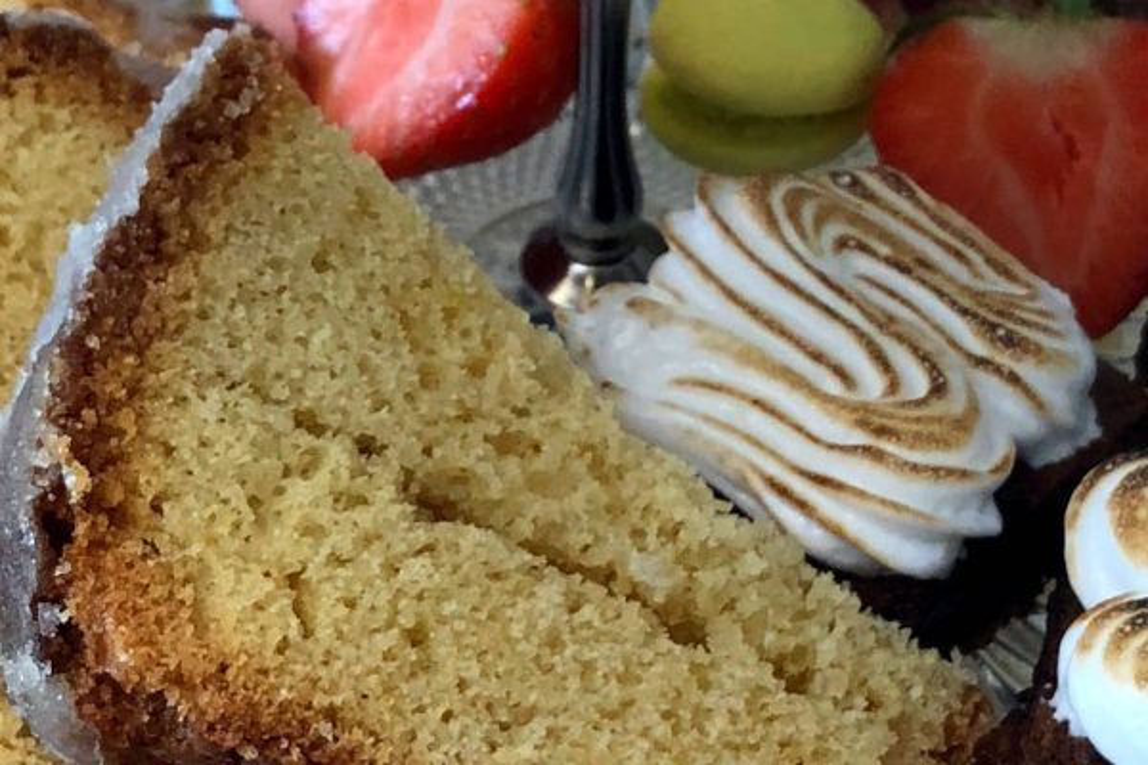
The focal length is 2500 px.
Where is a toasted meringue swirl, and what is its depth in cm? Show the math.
Position in the image: (844, 364)
Opposite edges: (599, 291), (1093, 433)
Span in pixels = √((1093 - 599)² + (433 - 291)²) = 514 px
Actual span ≈ 4.7 cm
Depth = focal length × actual span / span in pixels = 2500 × 4.7 / 514 = 22.9 cm
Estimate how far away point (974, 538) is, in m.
0.22
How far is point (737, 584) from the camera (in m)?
0.22
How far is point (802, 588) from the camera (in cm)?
21.9
